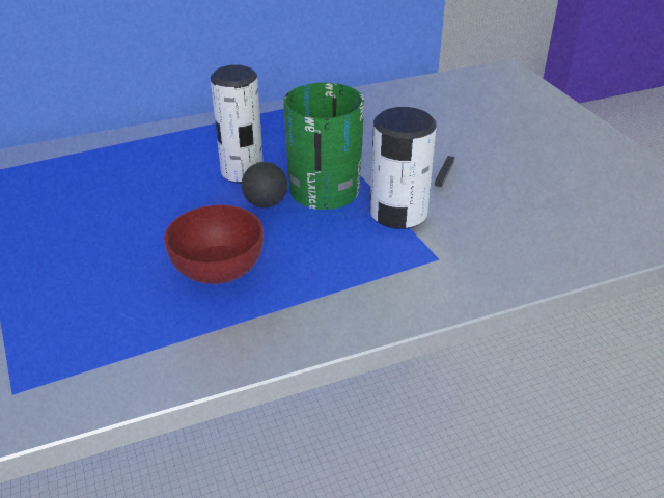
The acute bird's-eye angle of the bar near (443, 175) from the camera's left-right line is 69°.
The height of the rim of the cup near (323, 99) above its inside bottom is 4.5 inches.
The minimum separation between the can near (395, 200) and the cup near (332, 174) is 0.9 inches.
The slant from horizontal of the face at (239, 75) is 1°.
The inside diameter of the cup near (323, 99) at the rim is 3.3 inches.
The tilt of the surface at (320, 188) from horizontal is 88°.
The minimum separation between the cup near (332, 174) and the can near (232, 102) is 1.5 inches.
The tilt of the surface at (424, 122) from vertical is 89°.
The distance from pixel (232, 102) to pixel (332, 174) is 5.5 inches.
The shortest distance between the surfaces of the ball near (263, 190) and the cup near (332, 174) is 0.2 inches.
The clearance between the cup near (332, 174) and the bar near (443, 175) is 3.6 inches.
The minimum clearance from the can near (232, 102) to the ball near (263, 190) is 0.9 inches.
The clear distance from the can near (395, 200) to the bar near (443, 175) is 1.8 inches.
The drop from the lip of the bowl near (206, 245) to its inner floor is 1.6 inches.
